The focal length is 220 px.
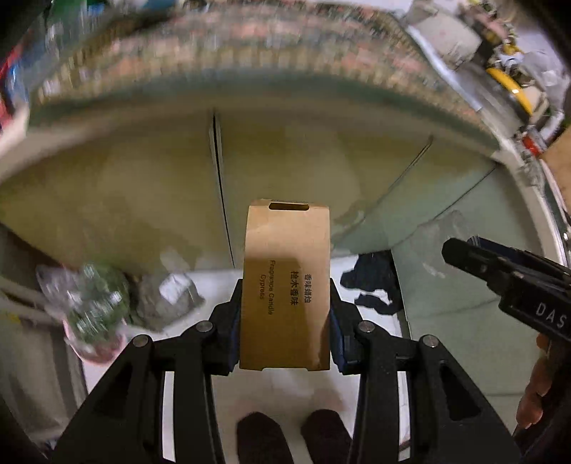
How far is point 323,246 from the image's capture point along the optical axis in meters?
0.098

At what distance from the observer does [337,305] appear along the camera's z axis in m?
0.090

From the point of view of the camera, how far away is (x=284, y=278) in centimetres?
9.2

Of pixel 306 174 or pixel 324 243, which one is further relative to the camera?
pixel 306 174

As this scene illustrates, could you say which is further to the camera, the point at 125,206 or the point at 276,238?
the point at 125,206

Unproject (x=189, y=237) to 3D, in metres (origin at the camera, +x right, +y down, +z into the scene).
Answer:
(-0.228, 0.019, 0.476)

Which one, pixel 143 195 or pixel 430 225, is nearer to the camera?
pixel 143 195

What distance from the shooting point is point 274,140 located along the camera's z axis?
25.9cm

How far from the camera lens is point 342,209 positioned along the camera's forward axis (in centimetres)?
47.1

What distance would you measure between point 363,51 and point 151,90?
0.876ft

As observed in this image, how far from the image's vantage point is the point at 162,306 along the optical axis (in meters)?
0.620

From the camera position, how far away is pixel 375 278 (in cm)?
85.4

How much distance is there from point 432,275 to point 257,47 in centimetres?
79.1

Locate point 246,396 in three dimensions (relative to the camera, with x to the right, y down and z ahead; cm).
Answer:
(-13.5, 56.4, 56.9)

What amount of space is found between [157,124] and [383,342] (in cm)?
27.0

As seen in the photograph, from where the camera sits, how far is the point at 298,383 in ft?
2.039

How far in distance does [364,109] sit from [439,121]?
0.117 meters

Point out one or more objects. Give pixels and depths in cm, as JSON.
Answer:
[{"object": "flat brown cardboard candle box", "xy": [285, 285], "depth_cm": 9.1}]
